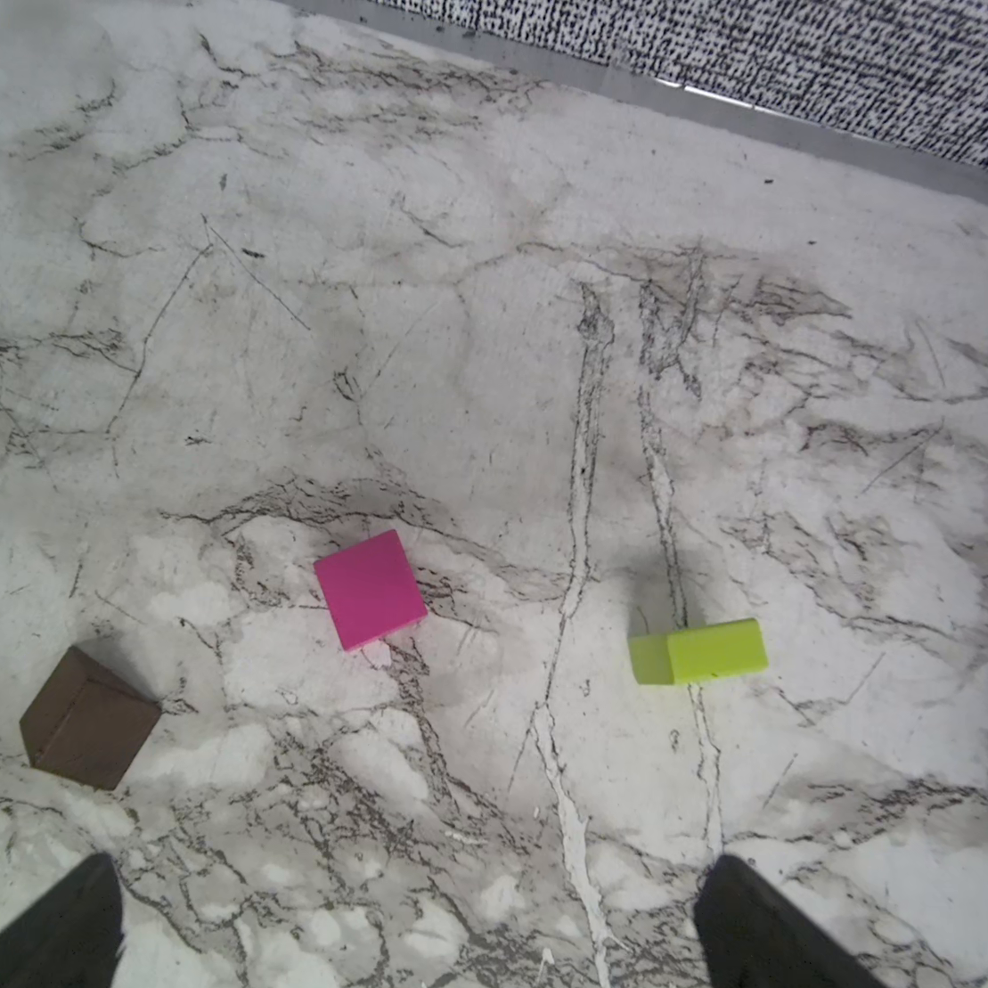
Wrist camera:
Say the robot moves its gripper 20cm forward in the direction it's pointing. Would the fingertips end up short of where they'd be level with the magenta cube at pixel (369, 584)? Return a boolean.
False
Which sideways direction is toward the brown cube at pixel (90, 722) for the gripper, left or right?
Left.
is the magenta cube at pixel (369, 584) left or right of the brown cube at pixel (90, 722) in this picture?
Right.
